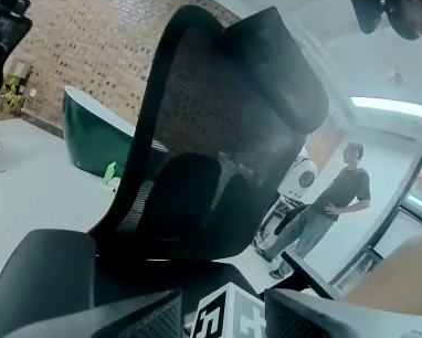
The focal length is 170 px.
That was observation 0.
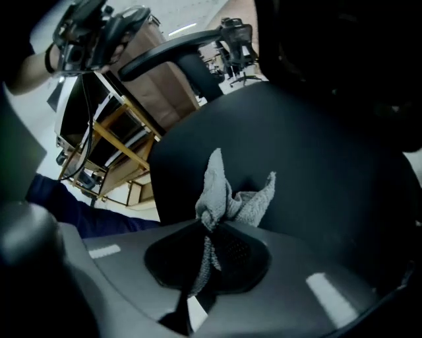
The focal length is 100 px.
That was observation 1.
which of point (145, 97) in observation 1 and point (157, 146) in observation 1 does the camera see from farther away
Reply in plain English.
When point (145, 97) in observation 1 and point (157, 146) in observation 1 are compared by camera distance, the farther is point (145, 97) in observation 1.

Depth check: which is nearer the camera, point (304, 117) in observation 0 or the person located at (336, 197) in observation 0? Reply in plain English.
Of point (304, 117) in observation 0 and the person located at (336, 197) in observation 0, the one in front from the camera's view is point (304, 117) in observation 0.

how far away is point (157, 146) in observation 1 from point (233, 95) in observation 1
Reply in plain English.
The segment joining point (233, 95) in observation 1 and point (157, 146) in observation 1 has a length of 22.7 centimeters.

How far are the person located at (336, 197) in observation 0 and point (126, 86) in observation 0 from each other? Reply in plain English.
A string stretched from the person located at (336, 197) in observation 0 to point (126, 86) in observation 0 would measure 268.7 centimeters.

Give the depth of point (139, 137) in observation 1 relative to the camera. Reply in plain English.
Along the camera's viewing axis, point (139, 137) in observation 1 is 57.4 centimeters out.

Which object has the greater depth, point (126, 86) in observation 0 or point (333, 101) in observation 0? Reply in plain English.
Comparing how far point (126, 86) in observation 0 and point (333, 101) in observation 0 are from the camera, the farther is point (333, 101) in observation 0.

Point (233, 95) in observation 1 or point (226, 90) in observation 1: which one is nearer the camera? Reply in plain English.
Looking at point (233, 95) in observation 1 and point (226, 90) in observation 1, what sits nearer the lens is point (233, 95) in observation 1.

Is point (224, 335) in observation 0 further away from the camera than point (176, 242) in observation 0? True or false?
False

